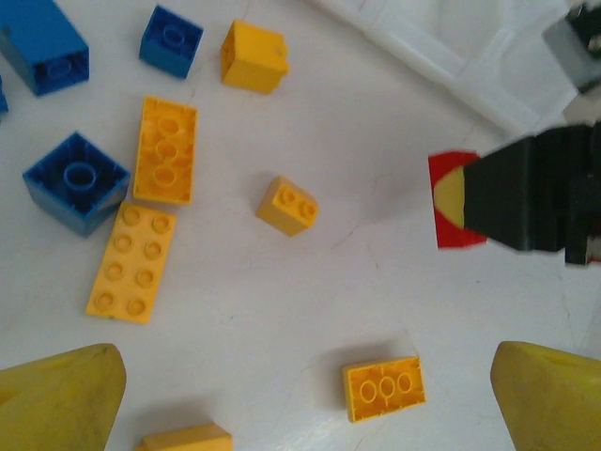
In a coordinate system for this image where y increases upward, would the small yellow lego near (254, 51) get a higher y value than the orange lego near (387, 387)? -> yes
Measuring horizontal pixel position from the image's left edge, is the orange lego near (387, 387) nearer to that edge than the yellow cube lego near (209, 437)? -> no
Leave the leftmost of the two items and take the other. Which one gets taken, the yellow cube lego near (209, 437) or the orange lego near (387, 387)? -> the orange lego
